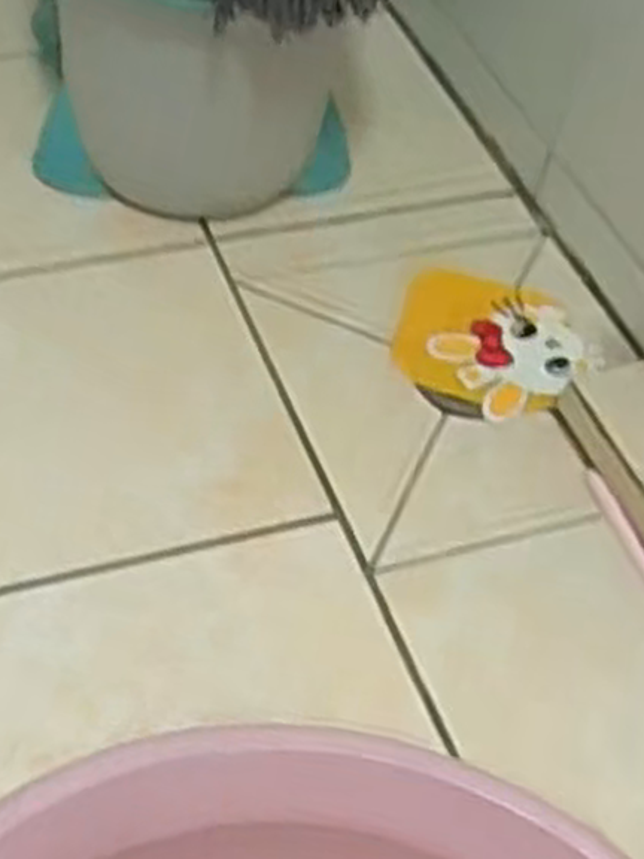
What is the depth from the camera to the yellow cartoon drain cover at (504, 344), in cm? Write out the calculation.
Edges: (397, 321), (587, 369)
True size across the view ≈ 16.7 cm
Size in pixels = √((587 - 397)² + (369 - 321)²) = 196 px
Focal length ≈ 1190 px
Distance from the camera = focal length × true size / size in pixels = 1190 × 16.7 / 196 = 101.4 cm
